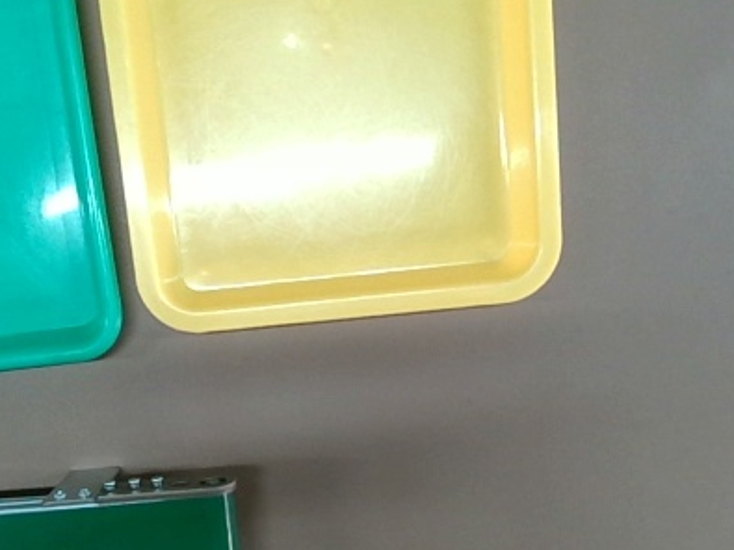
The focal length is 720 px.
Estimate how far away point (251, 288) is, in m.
0.472
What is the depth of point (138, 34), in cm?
43.7
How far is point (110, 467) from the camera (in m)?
0.491
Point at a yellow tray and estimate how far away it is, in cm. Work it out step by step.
Location: (335, 82)
Opposite edges: (116, 124), (554, 103)
Span in the image = √((554 − 116)² + (124 − 103)²) = 439 px
True span ≈ 26.5 cm
Distance = focal length × true span ÷ span in the image = 720 × 26.5 ÷ 439 = 43.5 cm
